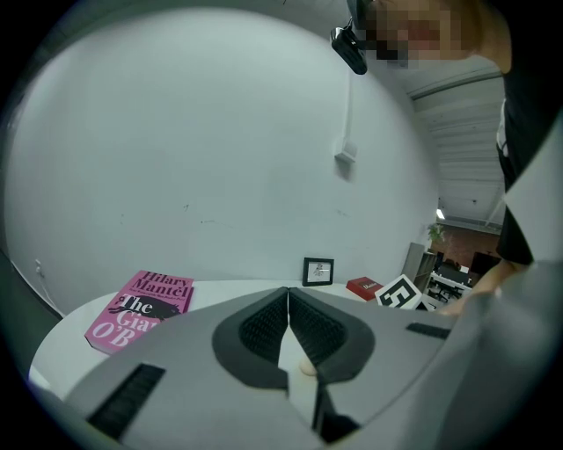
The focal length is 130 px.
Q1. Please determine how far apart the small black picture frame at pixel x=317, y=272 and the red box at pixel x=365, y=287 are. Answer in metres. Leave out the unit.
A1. 0.229

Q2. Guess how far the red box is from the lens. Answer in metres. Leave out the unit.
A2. 0.485

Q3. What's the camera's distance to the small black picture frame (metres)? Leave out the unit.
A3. 0.523

